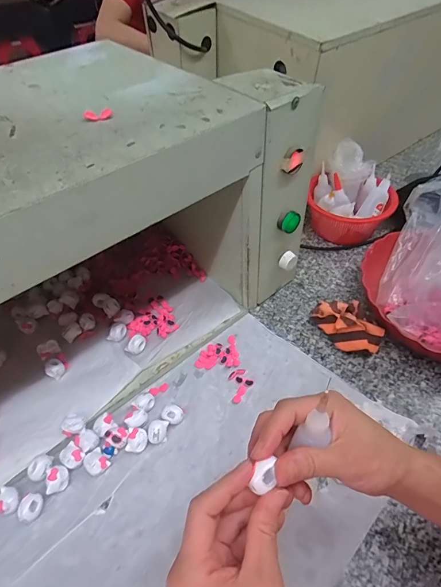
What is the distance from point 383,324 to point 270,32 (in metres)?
0.436

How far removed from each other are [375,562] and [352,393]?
174 millimetres

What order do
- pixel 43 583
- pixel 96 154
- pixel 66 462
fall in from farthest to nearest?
pixel 66 462, pixel 43 583, pixel 96 154

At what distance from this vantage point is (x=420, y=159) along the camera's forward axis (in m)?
0.816

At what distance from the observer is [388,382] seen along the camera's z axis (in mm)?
454

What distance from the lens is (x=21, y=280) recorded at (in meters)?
0.262

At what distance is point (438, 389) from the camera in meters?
0.445

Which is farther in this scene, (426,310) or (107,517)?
(426,310)

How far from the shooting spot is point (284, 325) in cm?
52.1

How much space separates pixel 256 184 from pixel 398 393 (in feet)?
1.019

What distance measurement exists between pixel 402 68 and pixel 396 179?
0.265 m

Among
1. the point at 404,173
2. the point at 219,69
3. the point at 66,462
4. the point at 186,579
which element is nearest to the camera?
the point at 186,579

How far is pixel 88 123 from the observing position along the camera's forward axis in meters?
0.308

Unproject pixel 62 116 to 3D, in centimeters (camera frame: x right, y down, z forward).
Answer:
(-13.7, -15.4, 32.0)

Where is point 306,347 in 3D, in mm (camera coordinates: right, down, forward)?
(119, 76, 494)

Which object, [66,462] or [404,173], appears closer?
[66,462]

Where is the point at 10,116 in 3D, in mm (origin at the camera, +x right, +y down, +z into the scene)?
(-184, -155, 324)

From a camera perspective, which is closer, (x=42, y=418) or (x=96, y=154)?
(x=96, y=154)

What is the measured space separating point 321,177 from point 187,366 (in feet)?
1.337

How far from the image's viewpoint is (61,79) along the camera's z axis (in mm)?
385

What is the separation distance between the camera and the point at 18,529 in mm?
365

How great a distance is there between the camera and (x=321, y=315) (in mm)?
499

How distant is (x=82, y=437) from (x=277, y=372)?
0.248 metres
